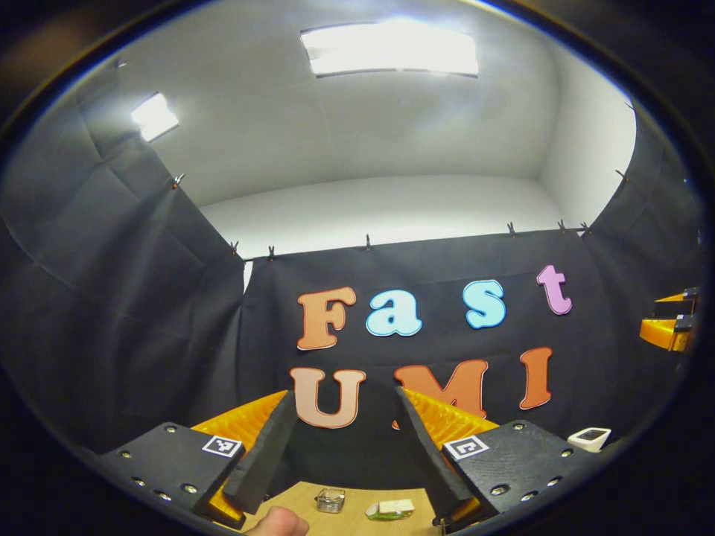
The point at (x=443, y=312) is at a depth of 93cm.
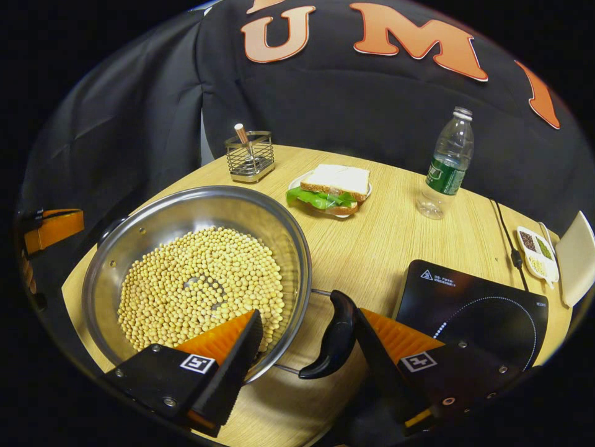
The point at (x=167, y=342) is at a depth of 14cm.
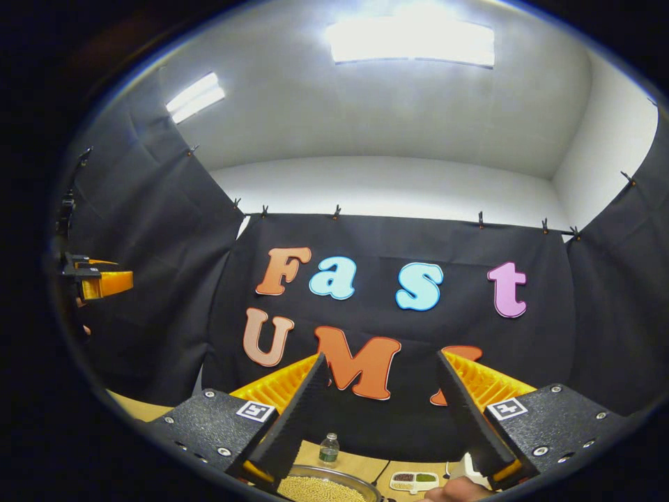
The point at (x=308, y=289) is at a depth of 87cm.
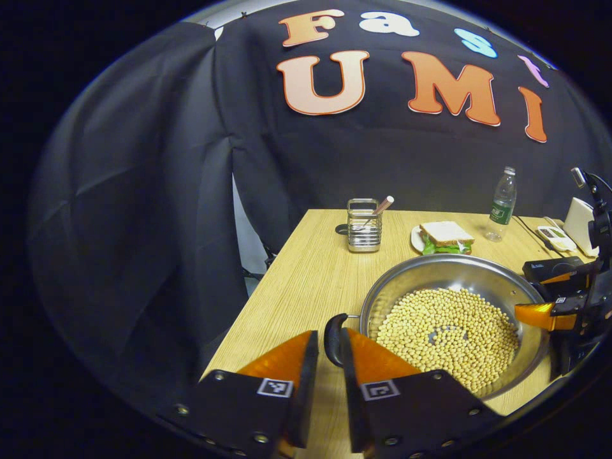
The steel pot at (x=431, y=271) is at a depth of 26cm.
